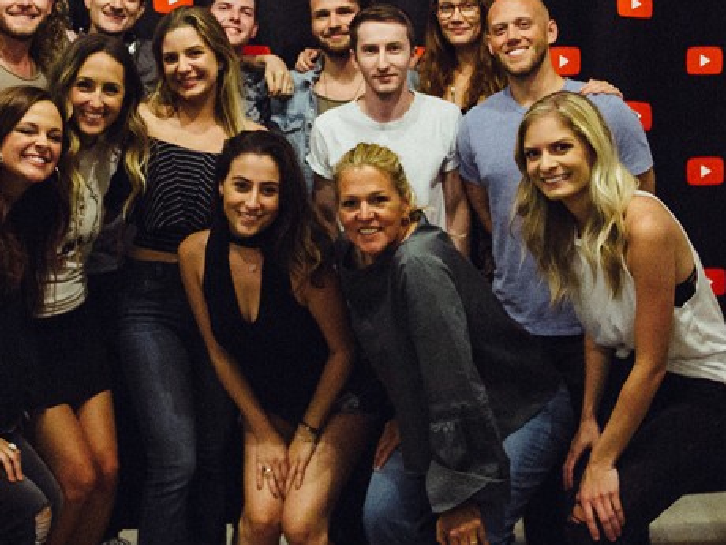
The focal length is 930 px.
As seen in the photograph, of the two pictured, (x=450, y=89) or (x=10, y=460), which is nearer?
(x=10, y=460)

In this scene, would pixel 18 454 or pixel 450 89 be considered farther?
pixel 450 89

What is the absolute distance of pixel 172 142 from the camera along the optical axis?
89.2 inches

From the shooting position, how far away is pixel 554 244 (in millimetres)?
2092

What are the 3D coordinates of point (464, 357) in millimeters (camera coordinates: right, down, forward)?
(208, 175, 1954)

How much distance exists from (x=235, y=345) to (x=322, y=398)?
238mm

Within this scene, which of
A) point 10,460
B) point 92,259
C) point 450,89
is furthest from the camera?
point 450,89

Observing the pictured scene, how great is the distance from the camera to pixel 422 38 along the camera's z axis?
3035mm

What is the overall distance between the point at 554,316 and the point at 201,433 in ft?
2.98

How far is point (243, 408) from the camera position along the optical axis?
86.3 inches

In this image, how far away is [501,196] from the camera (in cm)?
237

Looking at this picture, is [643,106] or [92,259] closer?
[92,259]

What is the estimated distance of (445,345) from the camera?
6.38 ft

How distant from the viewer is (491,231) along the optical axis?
8.40 feet

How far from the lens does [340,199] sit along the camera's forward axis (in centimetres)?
206

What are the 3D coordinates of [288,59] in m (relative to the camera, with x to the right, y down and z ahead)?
(-0.24, -0.68, 2.94)

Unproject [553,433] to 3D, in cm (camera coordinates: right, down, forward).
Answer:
(43, 37, 218)

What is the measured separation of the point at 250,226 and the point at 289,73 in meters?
0.80

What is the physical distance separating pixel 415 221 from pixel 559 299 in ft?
1.17

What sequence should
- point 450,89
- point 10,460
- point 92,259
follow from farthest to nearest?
point 450,89 → point 92,259 → point 10,460

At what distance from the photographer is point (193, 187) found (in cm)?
222

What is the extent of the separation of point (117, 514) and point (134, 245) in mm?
805

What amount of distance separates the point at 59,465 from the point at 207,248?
61 centimetres
